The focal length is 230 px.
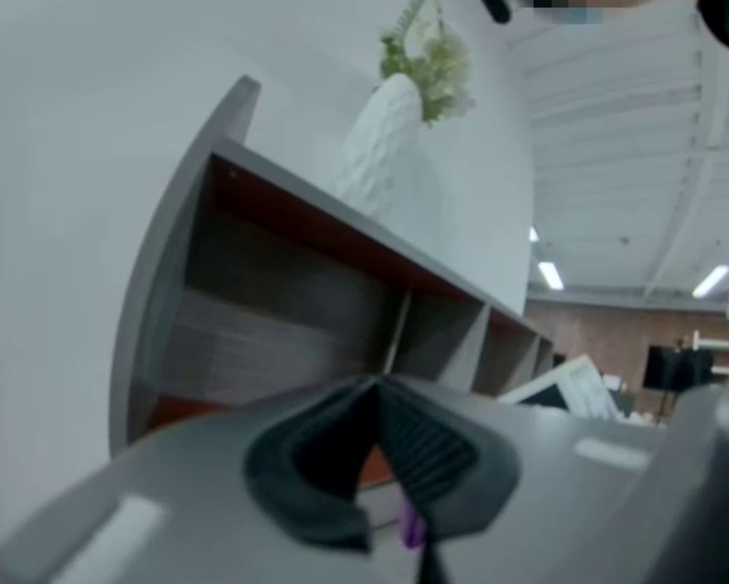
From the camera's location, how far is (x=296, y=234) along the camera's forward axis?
214 mm

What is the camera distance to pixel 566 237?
2.515 m

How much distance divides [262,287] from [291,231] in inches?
2.93

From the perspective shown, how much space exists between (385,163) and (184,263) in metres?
0.181

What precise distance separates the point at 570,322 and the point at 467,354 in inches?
233.71

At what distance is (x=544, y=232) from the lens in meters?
2.646

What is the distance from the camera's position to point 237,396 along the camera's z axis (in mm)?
233

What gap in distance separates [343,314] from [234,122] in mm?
245

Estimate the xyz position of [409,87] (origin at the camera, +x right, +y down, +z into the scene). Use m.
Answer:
(0.047, -0.212, 0.180)

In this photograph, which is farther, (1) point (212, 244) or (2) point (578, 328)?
(2) point (578, 328)

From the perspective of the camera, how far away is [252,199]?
5.79 inches

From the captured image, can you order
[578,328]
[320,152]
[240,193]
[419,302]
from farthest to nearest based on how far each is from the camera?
[578,328], [419,302], [320,152], [240,193]

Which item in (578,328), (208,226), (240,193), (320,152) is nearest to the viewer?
(240,193)

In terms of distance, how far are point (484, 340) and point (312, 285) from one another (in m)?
0.451

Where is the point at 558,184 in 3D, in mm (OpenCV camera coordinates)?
(1969, -1038, 1710)

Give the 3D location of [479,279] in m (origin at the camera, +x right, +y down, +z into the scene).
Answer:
(0.279, -0.025, 0.516)

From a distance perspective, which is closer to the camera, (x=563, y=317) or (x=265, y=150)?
(x=265, y=150)

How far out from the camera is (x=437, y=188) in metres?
0.392

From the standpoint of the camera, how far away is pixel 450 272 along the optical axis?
21.3cm

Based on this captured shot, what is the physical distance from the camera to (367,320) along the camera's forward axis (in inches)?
12.96

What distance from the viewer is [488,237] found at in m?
0.531

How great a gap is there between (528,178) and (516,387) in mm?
826

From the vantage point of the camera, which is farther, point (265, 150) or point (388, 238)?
point (265, 150)
